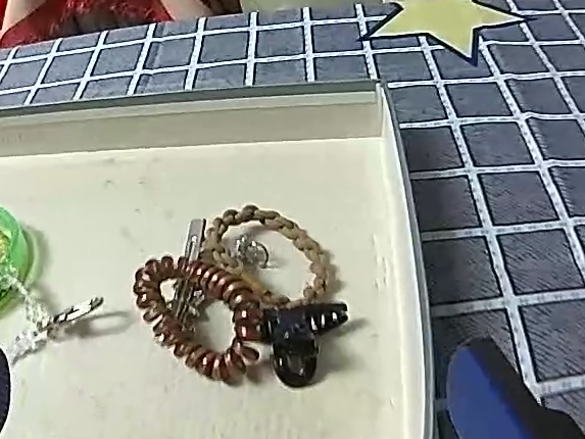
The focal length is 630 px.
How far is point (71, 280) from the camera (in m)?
0.282
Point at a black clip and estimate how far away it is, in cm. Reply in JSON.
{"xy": [291, 329], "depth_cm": 22.3}
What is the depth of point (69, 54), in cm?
46.5
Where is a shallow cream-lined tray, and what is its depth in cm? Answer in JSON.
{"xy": [115, 421], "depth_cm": 22.2}
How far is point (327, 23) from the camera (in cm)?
43.9
